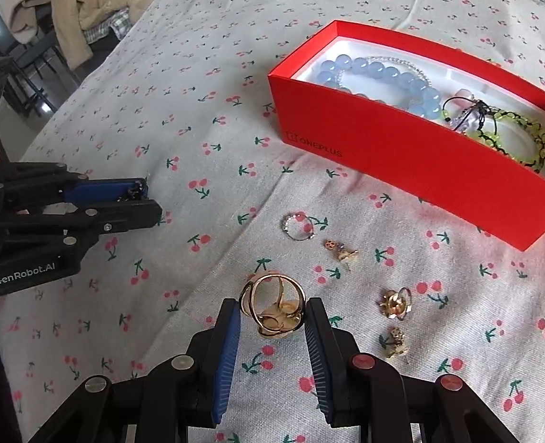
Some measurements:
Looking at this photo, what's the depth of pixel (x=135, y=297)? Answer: About 15.6 centimeters.
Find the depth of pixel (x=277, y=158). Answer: About 18.8 centimeters.
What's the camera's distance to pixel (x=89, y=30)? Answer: About 75.4 centimeters.
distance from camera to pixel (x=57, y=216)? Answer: About 12.2 centimeters.
